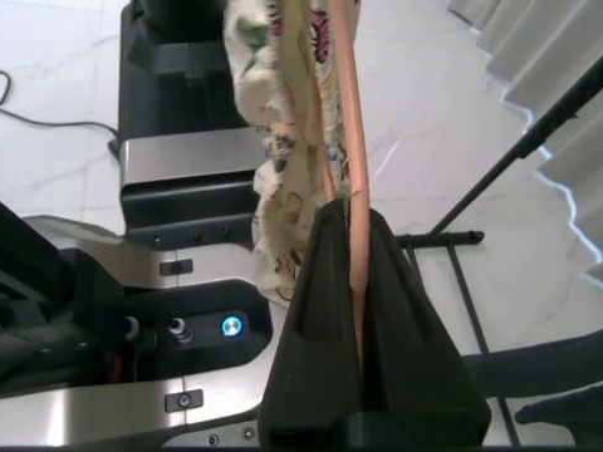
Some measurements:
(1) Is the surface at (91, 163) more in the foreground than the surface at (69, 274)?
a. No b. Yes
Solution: a
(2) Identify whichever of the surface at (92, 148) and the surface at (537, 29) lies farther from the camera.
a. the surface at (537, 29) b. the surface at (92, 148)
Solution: a
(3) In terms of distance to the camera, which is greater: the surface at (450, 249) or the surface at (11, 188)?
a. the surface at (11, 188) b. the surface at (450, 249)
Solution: b
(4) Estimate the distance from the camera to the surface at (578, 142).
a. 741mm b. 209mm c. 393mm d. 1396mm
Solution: d
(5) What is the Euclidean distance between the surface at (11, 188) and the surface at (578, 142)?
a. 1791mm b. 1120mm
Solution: a
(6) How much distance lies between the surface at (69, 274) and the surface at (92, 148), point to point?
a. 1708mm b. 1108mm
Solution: b
